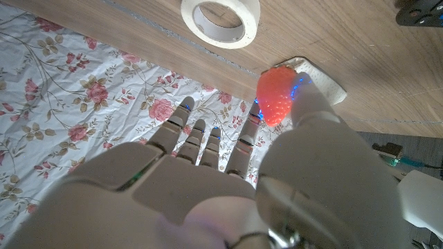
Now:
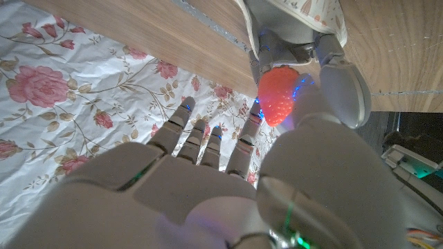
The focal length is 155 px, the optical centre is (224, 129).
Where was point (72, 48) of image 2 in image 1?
[177, 87]
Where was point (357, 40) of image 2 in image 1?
[356, 90]
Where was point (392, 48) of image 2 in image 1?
[382, 95]
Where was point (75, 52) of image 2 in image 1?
[178, 90]
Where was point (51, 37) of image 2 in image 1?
[168, 82]
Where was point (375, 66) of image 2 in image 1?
[378, 103]
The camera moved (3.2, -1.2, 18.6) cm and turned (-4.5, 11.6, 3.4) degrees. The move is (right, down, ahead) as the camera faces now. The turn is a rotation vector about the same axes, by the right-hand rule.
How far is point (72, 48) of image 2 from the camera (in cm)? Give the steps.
Same point in image 1: (177, 87)
Lens distortion: small, but non-square pixels can throw off triangulation
Depth ≈ 34.2 cm
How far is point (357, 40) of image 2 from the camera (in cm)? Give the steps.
Same point in image 1: (356, 90)
Lens distortion: small, but non-square pixels can throw off triangulation
Depth ≈ 22.8 cm
